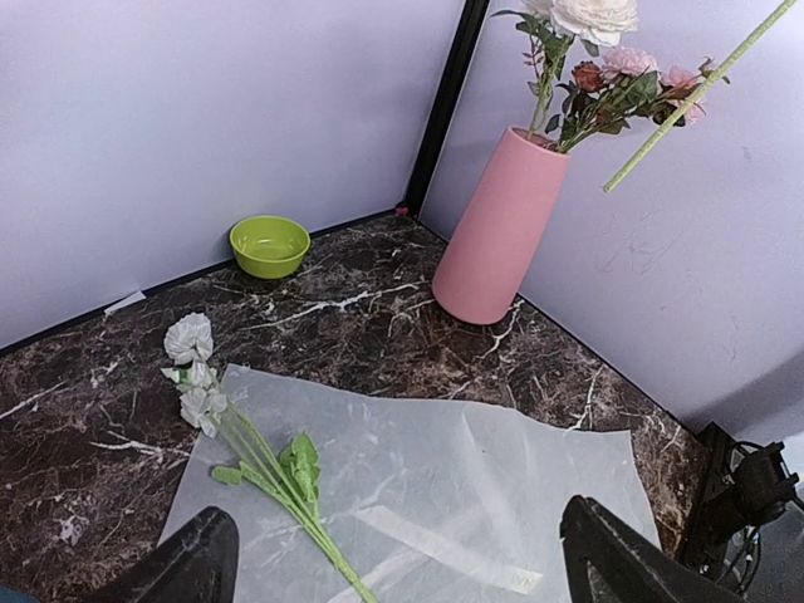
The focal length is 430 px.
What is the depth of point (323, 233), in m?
0.71
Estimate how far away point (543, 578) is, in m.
0.35
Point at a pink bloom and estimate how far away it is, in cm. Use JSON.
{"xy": [630, 62], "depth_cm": 36.6}
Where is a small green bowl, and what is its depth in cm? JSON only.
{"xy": [269, 244], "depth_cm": 61.6}
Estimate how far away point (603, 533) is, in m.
0.07
